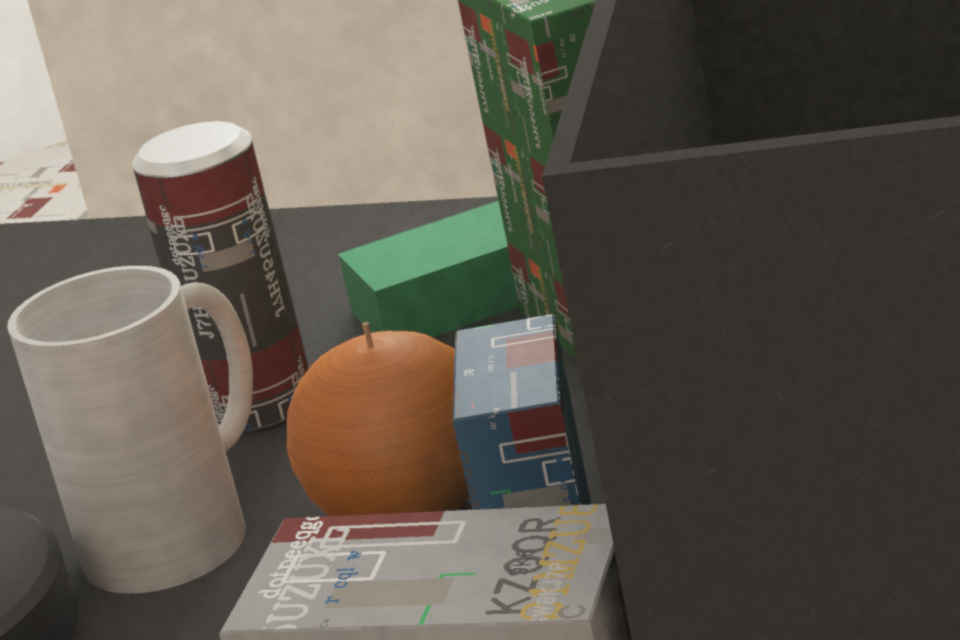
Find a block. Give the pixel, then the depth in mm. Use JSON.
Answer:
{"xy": [433, 275], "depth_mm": 1086}

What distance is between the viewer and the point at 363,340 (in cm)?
92.4

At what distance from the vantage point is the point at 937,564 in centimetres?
69.8

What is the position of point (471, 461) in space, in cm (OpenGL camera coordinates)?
(-0.3, -5.0, -82.1)

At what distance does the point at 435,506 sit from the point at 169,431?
0.357 feet

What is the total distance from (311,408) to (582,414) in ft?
0.47

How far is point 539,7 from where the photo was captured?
967mm

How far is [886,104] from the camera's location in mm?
1028

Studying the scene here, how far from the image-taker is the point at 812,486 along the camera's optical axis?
2.271 ft

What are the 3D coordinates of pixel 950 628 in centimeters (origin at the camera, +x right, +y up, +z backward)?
(14.4, -9.4, -70.8)

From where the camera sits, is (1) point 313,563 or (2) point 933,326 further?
(1) point 313,563

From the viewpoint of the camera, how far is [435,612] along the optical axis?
0.73 meters

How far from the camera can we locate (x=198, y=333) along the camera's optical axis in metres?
1.02

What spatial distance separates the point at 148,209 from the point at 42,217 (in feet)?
8.35

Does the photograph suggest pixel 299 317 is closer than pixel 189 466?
No

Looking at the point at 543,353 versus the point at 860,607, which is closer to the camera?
the point at 860,607

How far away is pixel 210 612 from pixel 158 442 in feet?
0.23

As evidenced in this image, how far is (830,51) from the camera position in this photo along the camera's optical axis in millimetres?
1020
